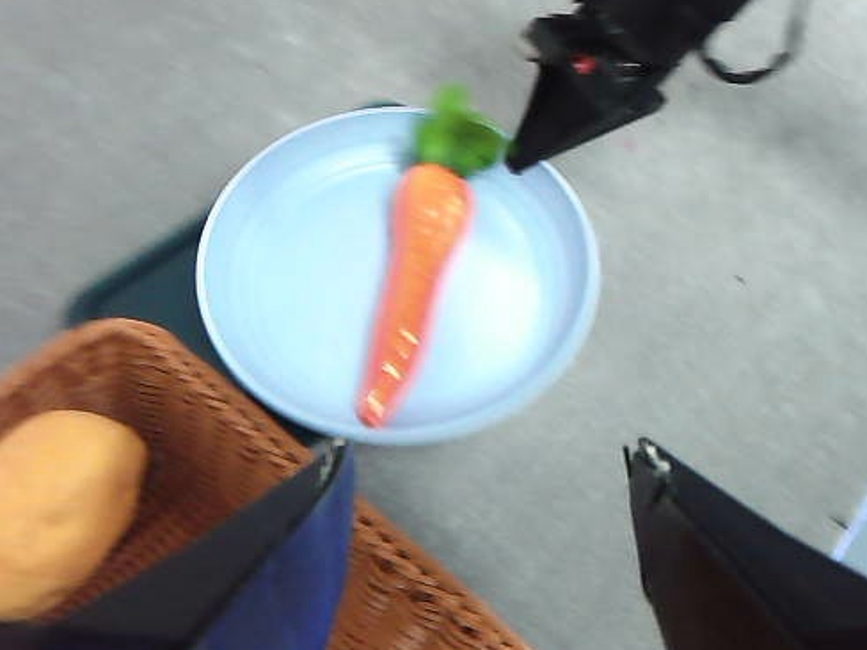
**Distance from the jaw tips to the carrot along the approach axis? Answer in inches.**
12.3 inches

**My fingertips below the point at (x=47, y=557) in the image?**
no

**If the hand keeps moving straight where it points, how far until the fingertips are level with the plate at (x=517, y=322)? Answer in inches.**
12.9 inches

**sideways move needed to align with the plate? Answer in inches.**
right by 0.5 inches

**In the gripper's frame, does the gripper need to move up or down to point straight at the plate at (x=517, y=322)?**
down

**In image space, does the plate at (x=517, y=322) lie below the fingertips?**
no

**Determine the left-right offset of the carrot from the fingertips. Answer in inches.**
left by 1.7 inches

